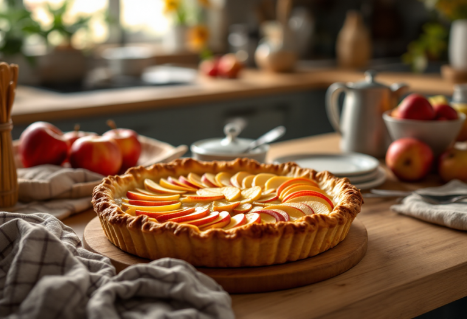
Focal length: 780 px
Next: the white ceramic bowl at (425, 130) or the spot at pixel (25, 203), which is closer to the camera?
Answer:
the spot at pixel (25, 203)
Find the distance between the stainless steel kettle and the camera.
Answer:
4.9 ft
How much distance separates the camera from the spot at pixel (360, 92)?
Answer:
4.9 ft
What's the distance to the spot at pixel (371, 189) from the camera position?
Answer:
4.3 ft
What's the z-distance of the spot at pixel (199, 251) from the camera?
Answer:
3.2 ft
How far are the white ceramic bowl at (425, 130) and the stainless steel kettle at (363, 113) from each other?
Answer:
0.5 ft
